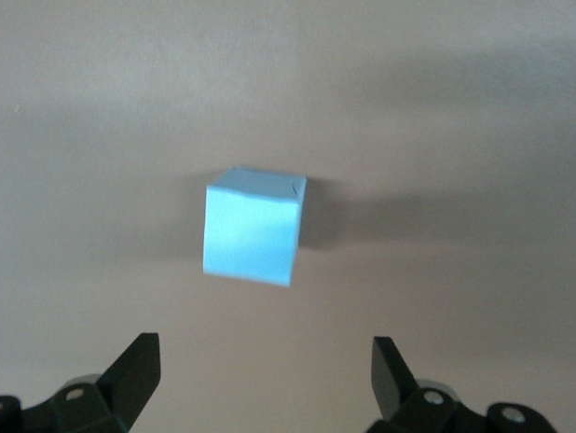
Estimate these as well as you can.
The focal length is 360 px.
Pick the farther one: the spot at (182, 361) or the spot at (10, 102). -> The spot at (182, 361).
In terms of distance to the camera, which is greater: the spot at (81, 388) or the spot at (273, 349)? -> The spot at (273, 349).
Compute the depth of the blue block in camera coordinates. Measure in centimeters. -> 22.1 cm.
